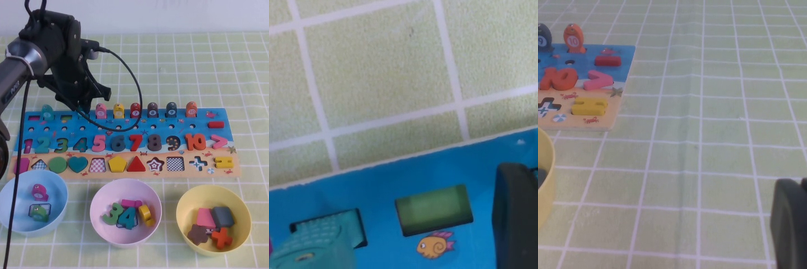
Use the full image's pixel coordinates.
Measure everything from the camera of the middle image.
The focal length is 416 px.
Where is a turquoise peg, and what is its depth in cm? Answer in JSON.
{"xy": [314, 244], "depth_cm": 12.1}
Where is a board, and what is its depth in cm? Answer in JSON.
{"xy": [397, 176], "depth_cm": 13.9}
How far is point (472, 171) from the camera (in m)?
0.137
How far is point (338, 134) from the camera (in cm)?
14.3
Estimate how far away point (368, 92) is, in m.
0.141
